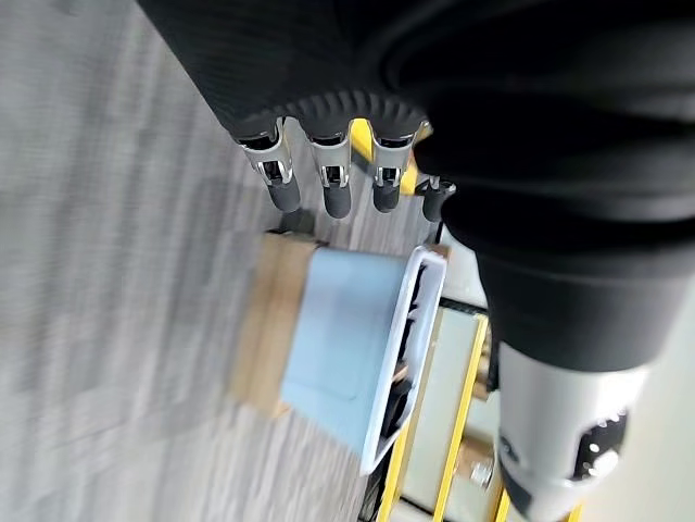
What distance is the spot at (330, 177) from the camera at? 16.5 cm
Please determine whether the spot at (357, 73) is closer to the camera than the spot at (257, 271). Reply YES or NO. YES
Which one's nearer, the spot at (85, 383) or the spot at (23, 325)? the spot at (23, 325)
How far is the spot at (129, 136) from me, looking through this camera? 45.4 cm
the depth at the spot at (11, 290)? 38.9 cm
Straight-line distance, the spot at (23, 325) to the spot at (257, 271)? 37.2 cm
